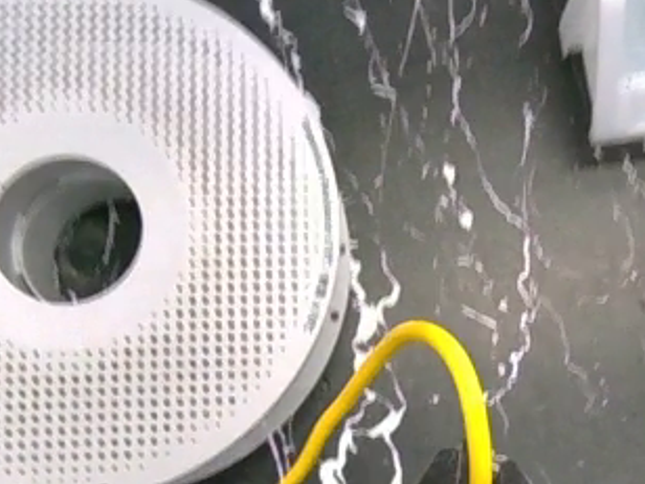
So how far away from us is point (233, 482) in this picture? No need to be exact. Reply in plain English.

The camera sees point (233, 482) at a depth of 39 cm.

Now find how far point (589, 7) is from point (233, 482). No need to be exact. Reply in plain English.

From point (233, 482) to point (589, 7) it is 25 cm.

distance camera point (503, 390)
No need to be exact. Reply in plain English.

In camera coordinates, point (503, 390) has a depth of 39 cm.

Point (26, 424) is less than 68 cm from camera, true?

Yes.

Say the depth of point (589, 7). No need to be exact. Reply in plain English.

The distance from the camera to point (589, 7) is 37 cm.

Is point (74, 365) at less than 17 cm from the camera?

No.

